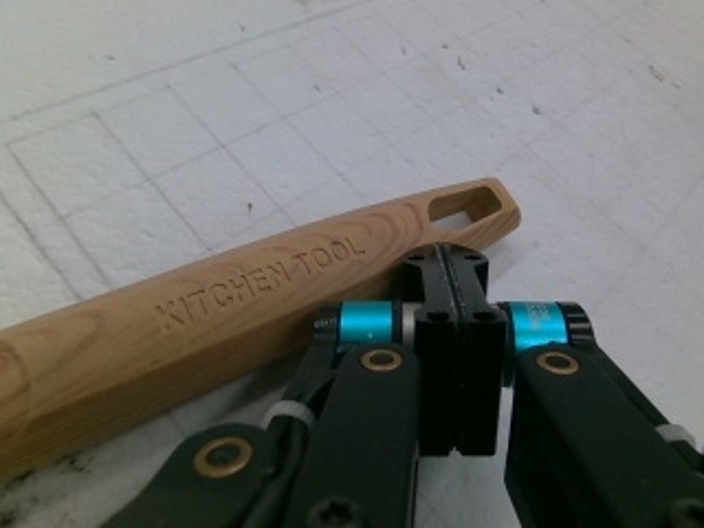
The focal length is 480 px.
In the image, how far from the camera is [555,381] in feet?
0.200

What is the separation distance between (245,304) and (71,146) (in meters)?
0.066

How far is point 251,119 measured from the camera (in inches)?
5.22

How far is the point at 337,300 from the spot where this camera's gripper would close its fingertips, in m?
0.034

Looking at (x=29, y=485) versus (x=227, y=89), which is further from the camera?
(x=227, y=89)

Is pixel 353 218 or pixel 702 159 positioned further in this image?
pixel 702 159

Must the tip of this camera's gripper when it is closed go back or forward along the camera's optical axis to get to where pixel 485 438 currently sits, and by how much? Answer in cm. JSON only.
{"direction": "back", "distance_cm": 3.8}

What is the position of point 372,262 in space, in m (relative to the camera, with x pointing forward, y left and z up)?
(0.090, -0.004, 0.000)

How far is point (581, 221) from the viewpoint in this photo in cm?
13.9

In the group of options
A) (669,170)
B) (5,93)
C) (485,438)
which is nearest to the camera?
(485,438)

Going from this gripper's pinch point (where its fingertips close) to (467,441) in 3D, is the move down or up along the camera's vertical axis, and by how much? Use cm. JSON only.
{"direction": "down", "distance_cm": 2.1}

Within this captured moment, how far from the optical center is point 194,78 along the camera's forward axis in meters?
0.136

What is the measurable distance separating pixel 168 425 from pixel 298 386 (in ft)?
0.112

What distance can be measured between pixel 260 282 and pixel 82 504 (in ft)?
0.156

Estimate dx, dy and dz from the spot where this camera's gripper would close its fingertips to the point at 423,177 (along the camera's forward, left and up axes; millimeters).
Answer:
(22, -1, 32)

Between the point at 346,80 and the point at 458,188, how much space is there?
0.212 ft

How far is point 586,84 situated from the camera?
17.5 centimetres

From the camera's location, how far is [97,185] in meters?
0.114

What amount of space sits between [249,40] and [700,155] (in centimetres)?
16.6

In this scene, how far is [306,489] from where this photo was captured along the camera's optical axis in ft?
0.155

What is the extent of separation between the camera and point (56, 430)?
78 millimetres

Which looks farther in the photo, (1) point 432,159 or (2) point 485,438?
(1) point 432,159

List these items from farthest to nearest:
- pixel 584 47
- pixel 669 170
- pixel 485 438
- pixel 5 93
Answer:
pixel 584 47 → pixel 669 170 → pixel 5 93 → pixel 485 438

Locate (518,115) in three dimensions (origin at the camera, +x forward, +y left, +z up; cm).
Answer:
(15.7, -5.6, 5.0)

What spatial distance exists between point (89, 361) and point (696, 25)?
11.40 inches

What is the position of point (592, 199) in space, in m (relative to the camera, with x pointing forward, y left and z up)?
(0.144, -0.076, 0.021)

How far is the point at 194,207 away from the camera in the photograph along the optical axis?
11.5 cm
